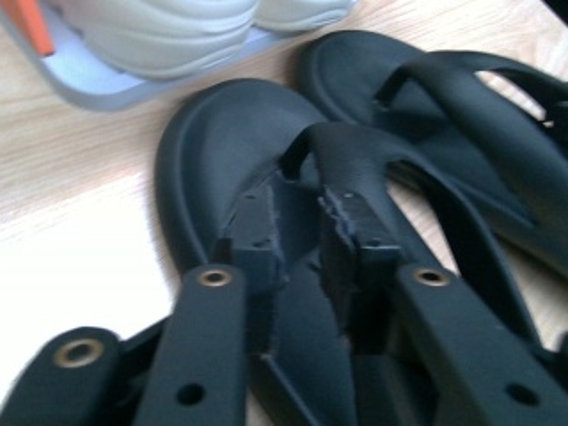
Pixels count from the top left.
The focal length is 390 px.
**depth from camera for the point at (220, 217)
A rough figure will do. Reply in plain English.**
Somewhere near 16 centimetres.

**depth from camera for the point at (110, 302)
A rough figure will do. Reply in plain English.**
Somewhere near 15 centimetres.

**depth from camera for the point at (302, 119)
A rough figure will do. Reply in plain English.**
Somewhere near 21 centimetres.

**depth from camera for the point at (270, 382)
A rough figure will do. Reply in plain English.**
Somewhere near 14 centimetres.

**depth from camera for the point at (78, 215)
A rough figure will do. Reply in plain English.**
Somewhere near 16 centimetres.

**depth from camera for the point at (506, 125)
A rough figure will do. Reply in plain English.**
Somewhere near 19 centimetres.

